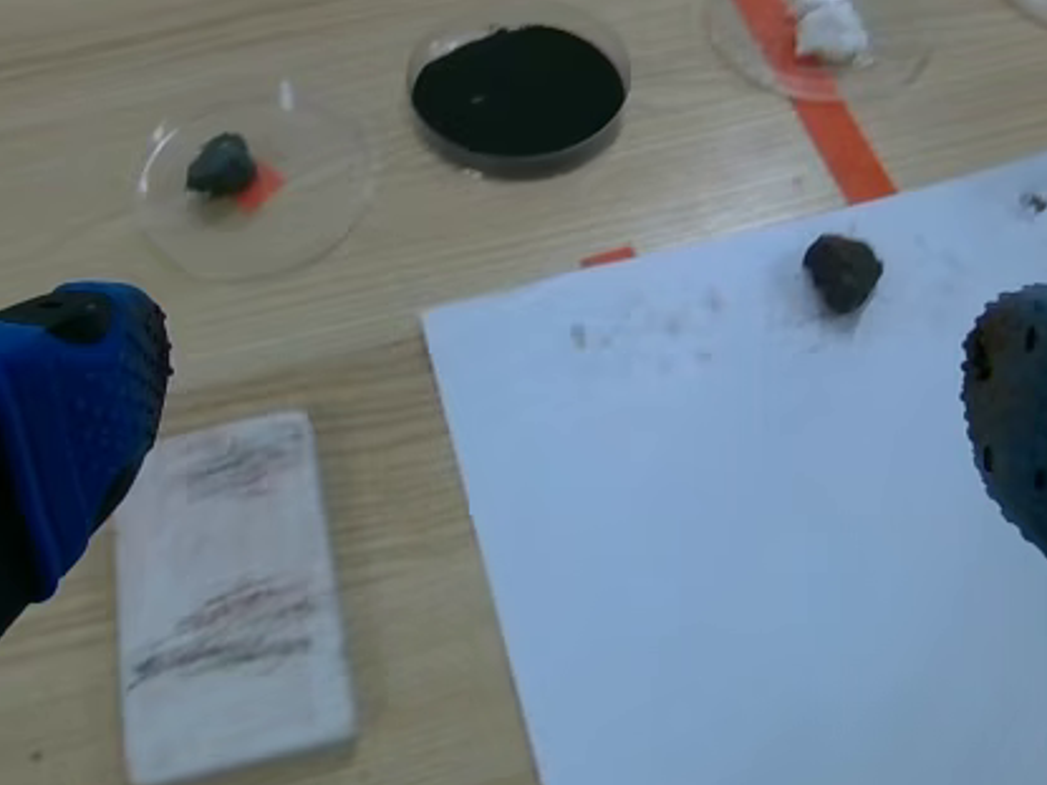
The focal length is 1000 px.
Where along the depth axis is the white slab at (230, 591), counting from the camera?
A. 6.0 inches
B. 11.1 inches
B
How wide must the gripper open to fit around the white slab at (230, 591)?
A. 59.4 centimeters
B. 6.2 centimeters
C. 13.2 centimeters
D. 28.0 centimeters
B
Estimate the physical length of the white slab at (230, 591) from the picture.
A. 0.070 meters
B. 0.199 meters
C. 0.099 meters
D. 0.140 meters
C
